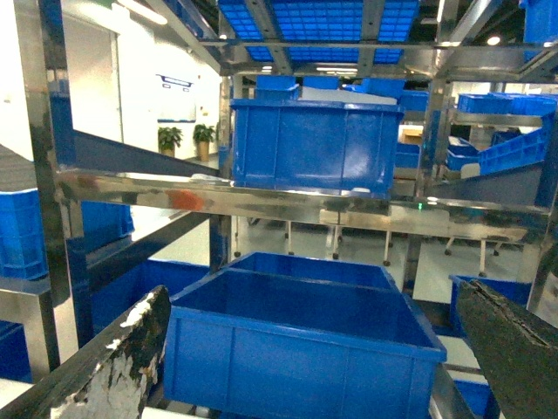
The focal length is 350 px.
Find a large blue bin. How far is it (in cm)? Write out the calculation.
Position in the image: (347, 272)
Opposite edges: (239, 258), (392, 279)
Apparent span = sqrt((392 - 239)^2 + (279 - 258)^2) = 154 px
True span: about 47.5 cm
Depth = focal length * true span / apparent span = 350 * 47.5 / 154 = 108.0 cm
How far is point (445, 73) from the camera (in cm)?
97.7
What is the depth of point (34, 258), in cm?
61.6
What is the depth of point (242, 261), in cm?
110.7
